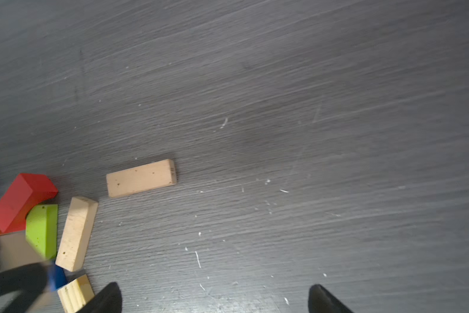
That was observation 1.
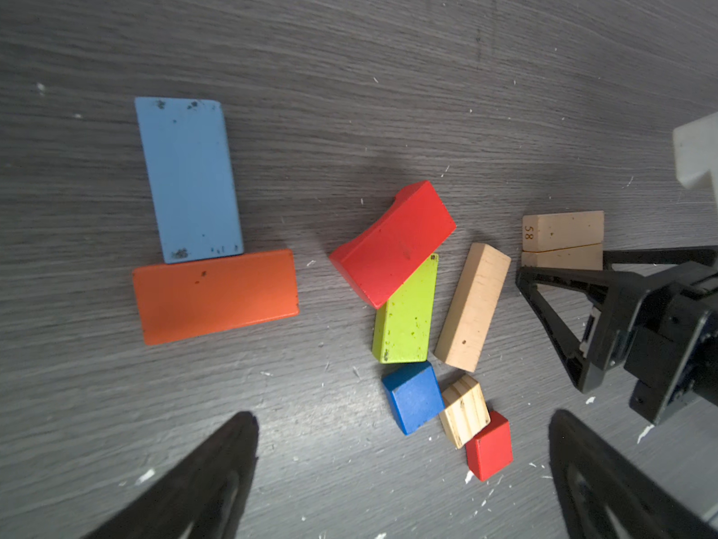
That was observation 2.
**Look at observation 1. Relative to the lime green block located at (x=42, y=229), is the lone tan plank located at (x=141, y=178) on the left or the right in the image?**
right

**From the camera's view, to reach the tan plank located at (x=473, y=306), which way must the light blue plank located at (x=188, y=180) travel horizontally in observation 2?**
right

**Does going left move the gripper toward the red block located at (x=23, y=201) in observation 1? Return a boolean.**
True

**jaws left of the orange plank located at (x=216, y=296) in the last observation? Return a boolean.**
False

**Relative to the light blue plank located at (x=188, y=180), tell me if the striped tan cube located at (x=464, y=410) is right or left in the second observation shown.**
right

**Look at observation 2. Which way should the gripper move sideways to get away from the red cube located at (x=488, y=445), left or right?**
left

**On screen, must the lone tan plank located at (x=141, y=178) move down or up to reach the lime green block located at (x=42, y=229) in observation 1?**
down

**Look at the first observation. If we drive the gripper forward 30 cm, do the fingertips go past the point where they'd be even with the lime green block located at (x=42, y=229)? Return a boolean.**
True

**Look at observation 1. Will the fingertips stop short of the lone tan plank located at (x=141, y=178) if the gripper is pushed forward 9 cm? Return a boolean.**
True

